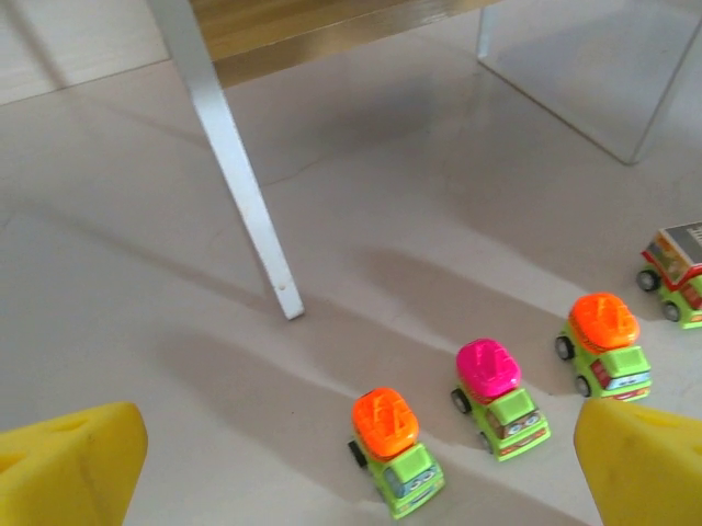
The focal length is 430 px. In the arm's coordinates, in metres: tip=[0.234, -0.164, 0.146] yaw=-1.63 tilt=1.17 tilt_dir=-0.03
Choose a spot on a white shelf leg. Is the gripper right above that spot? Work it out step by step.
White shelf leg: at (173, 15)
Going straight down, the gripper lands: below the picture
Error right in the picture ~ -0.055 m
Error up in the picture ~ 0.115 m
Picture right, in the arm's axes = (cos(yaw), sin(yaw)) = (cos(-1.63), sin(-1.63)) = (-0.059, -0.998)
Picture up, in the arm's axes = (-sin(yaw), cos(yaw)) = (0.998, -0.059)
Move = error right * picture right + error up * picture up = -0.055 * (-0.059, -0.998) + 0.115 * (0.998, -0.059) = (0.118, 0.048) m
Target = tip + move = (0.234, -0.164) + (0.118, 0.048) = (0.352, -0.116) m
Distance to move = sqrt(0.118**2 + 0.048**2) = 0.127 m
Lined up (within 0.02 m)? 0.127 >= 0.02, so no
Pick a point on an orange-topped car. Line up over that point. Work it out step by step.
Orange-topped car: at (598, 336)
Going straight down, the gripper lands: below the picture
Error right in the picture ~ 0.110 m
Error up in the picture ~ 0.075 m
Picture right, in the arm's axes = (cos(yaw), sin(yaw)) = (cos(-1.63), sin(-1.63)) = (-0.059, -0.998)
Picture up, in the arm's axes = (-sin(yaw), cos(yaw)) = (0.998, -0.059)
Move = error right * picture right + error up * picture up = 0.110 * (-0.059, -0.998) + 0.075 * (0.998, -0.059) = (0.068, -0.114) m
Target = tip + move = (0.234, -0.164) + (0.068, -0.114) = (0.302, -0.278) m
Distance to move = sqrt(0.068**2 + (-0.114)**2) = 0.133 m
Lined up to begin with (within 0.02 m)? 0.133 >= 0.02, so no
